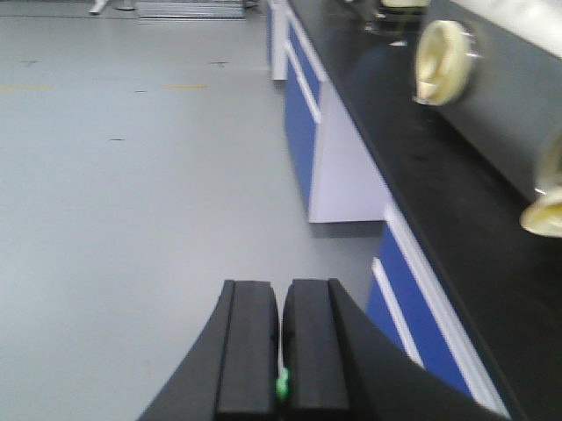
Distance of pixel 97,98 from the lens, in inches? 102.9 in
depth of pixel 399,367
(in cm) 8.1 cm
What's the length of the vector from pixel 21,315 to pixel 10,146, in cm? 111.4 cm
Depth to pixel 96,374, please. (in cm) 121.5 cm
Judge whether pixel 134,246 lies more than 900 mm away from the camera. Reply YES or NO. YES
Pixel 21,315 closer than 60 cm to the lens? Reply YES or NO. NO
